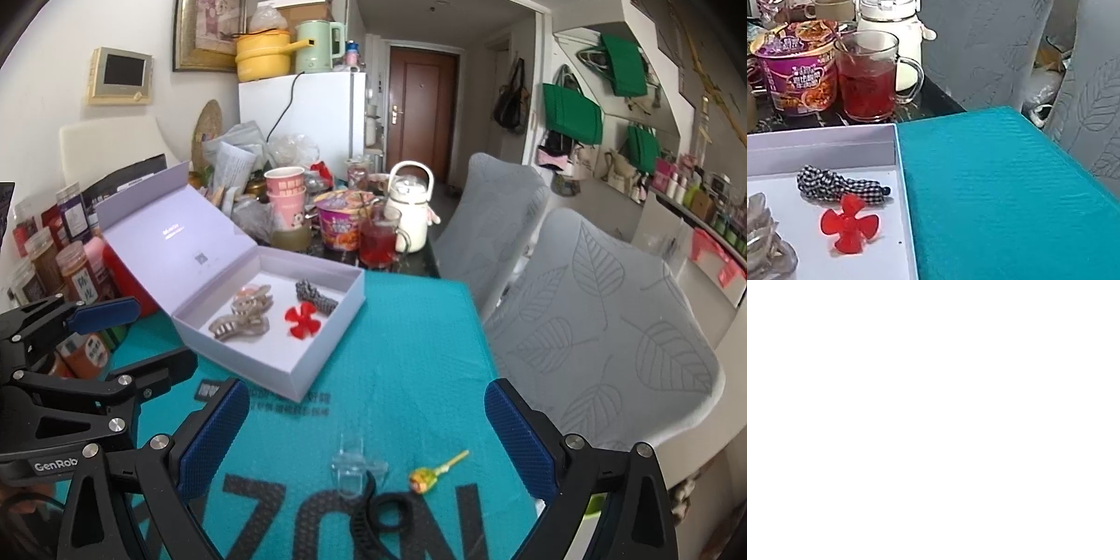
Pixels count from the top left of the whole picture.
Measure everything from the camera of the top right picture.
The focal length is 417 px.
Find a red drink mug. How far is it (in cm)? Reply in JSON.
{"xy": [868, 82], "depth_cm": 52.1}
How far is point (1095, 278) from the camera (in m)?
0.346
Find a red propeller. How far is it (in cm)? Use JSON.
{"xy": [849, 227], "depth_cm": 37.2}
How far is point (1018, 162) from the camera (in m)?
0.467
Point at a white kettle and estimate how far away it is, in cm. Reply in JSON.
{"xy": [888, 11], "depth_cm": 54.3}
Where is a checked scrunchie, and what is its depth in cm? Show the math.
Position in the image: (841, 186)
Edges: (796, 180), (888, 200)
Span in the image = sqrt((888 - 796)**2 + (200 - 180)**2) = 94 px
Real span ~ 9.6 cm
Distance from the camera = focal length * real span / span in the image = 417 * 9.6 / 94 = 42.6 cm
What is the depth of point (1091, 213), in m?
0.403
